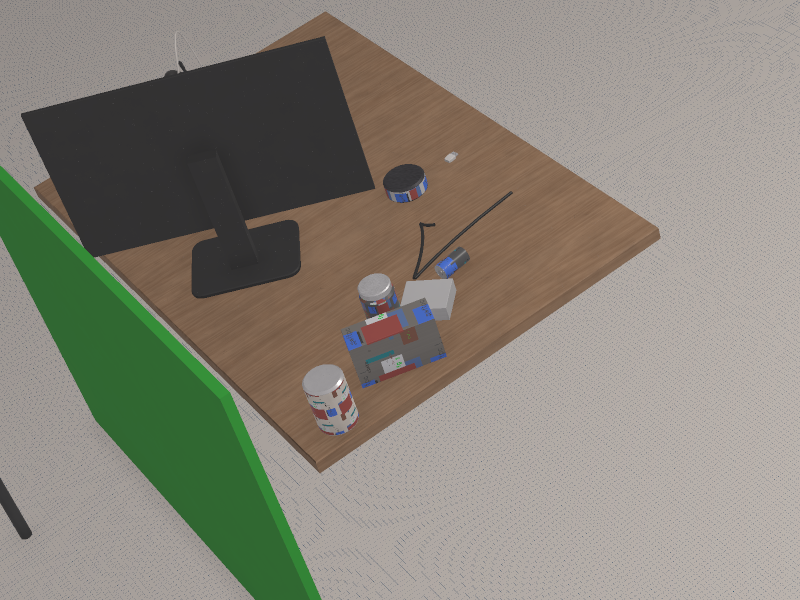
(1) Estimate the distance that separates the box near (394, 342) and the can near (330, 399).
Solution: I'd say 0.17 m.
(2) Of the surface at (634, 176) and the box near (394, 342), which sits deeper in the scene?
Solution: The more distant is the surface at (634, 176).
(3) How far back from the lens is the can near (330, 399)?
Solution: The can near (330, 399) sits about 3.24 m away.
(4) Straight-line distance, the surface at (37, 553) to the surface at (156, 533)?
Solution: Roughly 0.28 m.
(5) At what distance from the camera does the surface at (344, 111) appear?
Solution: 3.49 m from the camera.
